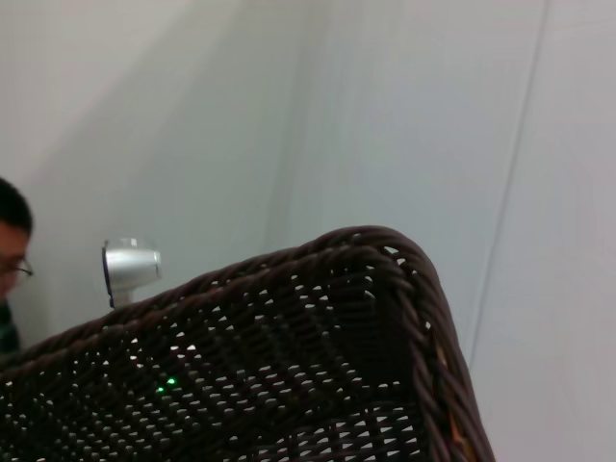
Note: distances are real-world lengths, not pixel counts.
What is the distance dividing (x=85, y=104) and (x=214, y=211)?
347mm

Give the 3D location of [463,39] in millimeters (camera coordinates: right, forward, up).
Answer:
(201, 793, 260)

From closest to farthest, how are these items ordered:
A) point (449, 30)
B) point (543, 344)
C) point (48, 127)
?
point (543, 344)
point (449, 30)
point (48, 127)

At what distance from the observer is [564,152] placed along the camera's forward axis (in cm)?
59.6

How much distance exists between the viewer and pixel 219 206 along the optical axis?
4.379 feet

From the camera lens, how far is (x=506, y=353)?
23.96 inches

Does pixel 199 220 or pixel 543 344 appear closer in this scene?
pixel 543 344

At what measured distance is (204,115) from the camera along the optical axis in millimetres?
1308

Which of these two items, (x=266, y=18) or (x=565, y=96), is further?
(x=266, y=18)

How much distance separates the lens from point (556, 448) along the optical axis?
0.54 meters

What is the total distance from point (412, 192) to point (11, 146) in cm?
84.0

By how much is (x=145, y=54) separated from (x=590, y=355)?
1068mm

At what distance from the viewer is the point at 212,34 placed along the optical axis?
1.30 metres

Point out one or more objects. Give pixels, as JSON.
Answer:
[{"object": "silver fitting", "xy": [129, 268]}]

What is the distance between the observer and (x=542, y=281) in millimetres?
585

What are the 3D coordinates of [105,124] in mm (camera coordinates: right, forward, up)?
(-441, 1237, 227)

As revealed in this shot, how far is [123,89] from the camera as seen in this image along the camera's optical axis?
4.083 ft

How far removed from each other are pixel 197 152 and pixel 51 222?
0.34 metres
